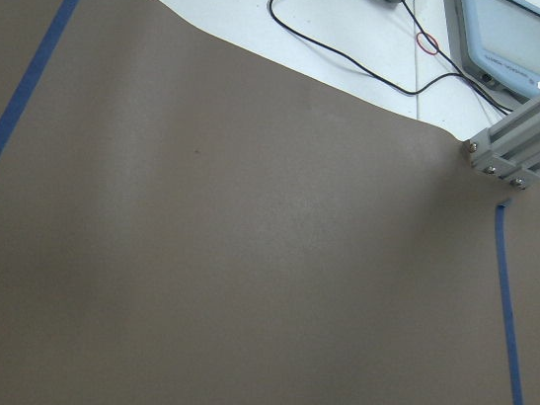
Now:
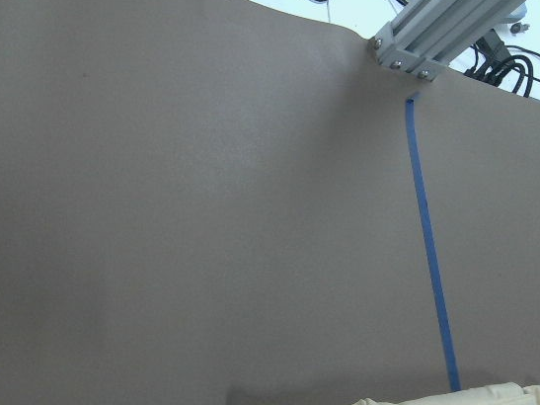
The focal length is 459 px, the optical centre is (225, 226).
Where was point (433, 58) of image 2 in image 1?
[529, 168]
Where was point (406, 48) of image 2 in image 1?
[502, 156]
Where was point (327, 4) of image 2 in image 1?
[416, 97]
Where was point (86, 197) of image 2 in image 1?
[185, 265]
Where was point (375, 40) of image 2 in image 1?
[470, 143]
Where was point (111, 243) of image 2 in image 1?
[201, 313]
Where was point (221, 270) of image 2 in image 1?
[301, 355]
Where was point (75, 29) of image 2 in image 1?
[194, 108]
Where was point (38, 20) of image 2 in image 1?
[164, 98]
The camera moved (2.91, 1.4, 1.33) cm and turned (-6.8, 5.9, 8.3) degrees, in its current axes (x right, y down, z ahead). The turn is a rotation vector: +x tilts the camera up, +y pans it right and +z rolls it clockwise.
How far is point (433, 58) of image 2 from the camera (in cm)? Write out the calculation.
Same point in image 1: (529, 168)
Lens distortion: small
With the camera's turn undone = (529, 168) rotated by (6.8, -5.9, -8.3) degrees = (458, 78)
Disparity in x = 458 - 433 = 25 px
Pixels from centre = 458 - 225 = 233 px
Depth = (focal length * move right - pixels from centre * move ahead) / disparity = (459 * 2.91 - 233 * 1.33) / 25 = (1335.69 - 309.89) / 25 = 1025.8 / 25 = 41.0 cm
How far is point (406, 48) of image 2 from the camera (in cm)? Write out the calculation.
Same point in image 1: (502, 156)
Lens distortion: small
With the camera's turn undone = (502, 156) rotated by (6.8, -5.9, -8.3) degrees = (432, 69)
Disparity in x = 432 - 406 = 26 px
Pixels from centre = 432 - 225 = 207 px
Depth = (focal length * move right - pixels from centre * move ahead) / disparity = (459 * 2.91 - 207 * 1.33) / 26 = (1335.69 - 275.31) / 26 = 1060.38 / 26 = 40.8 cm
